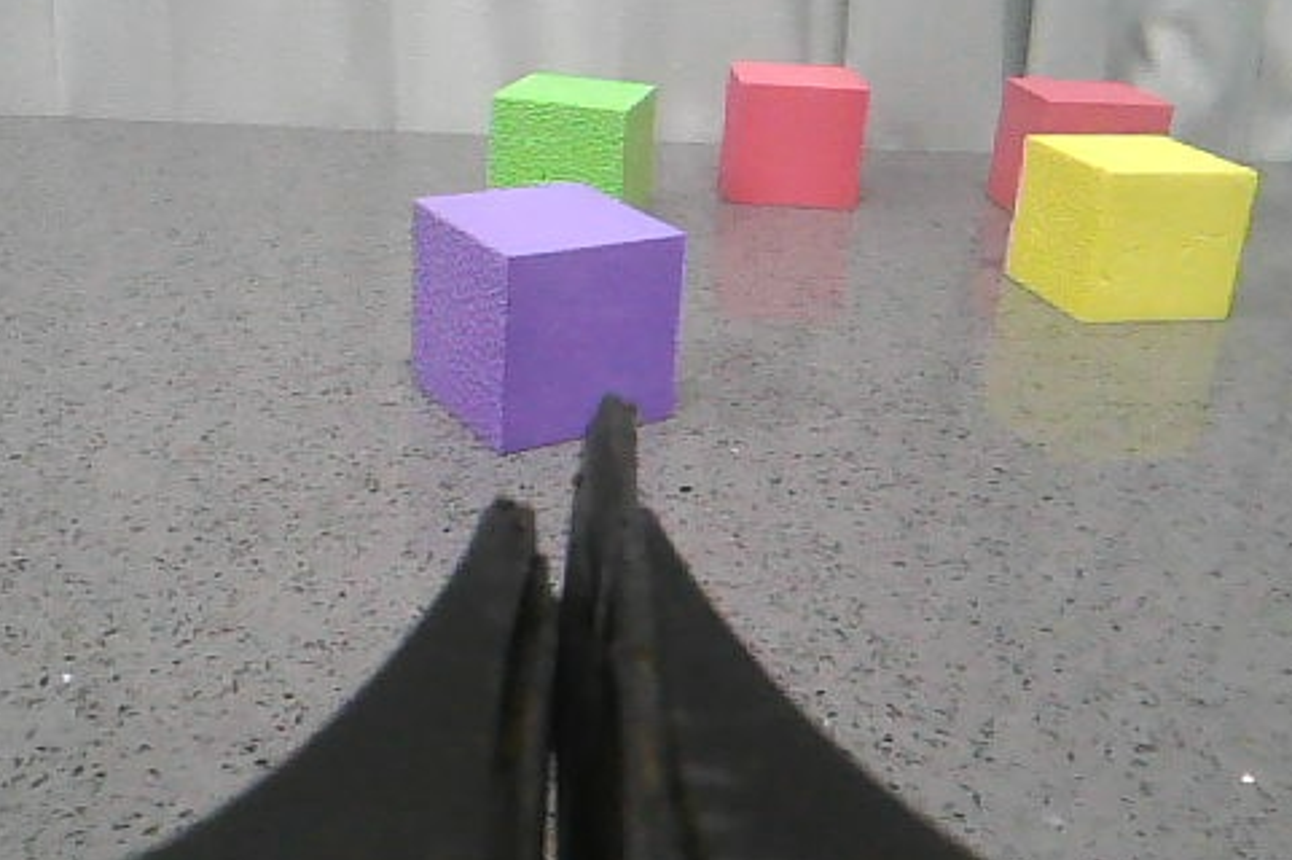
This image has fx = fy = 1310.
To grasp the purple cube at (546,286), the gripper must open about 0.081 m.
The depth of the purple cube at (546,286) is 0.359 m.
